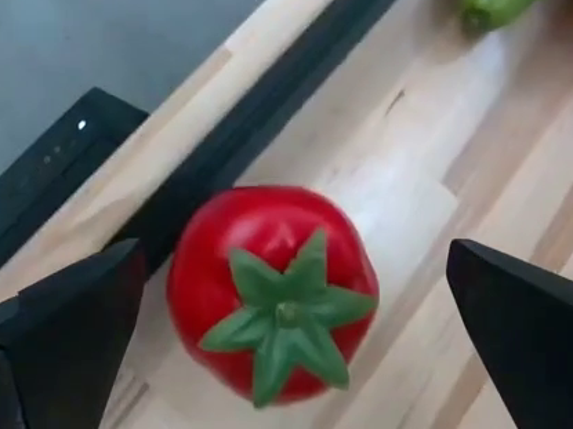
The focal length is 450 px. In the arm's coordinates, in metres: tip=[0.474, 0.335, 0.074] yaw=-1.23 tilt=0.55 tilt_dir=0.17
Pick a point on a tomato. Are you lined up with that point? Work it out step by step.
Tomato: pixel (272, 287)
Going straight down, the gripper lands at: (296, 263)
Error right in the picture ≈ -0.006 m
Error up in the picture ≈ -0.006 m
Picture right, in the arm's axes = (cos(yaw), sin(yaw)) = (cos(-1.23), sin(-1.23)) = (0.334, -0.942)
Picture up, in the arm's axes = (-sin(yaw), cos(yaw)) = (0.942, 0.334)
Move = error right * picture right + error up * picture up = -0.006 * (0.334, -0.942) + (-0.006) * (0.942, 0.334) = (-0.008, 0.004) m
Target = tip + move = (0.474, 0.335) + (-0.008, 0.004) = (0.466, 0.339) m
Length of the move = sqrt((-0.008)^2 + 0.004^2) = 0.009 m
Lined up (within 0.02 m)? 0.009 < 0.02, so yes
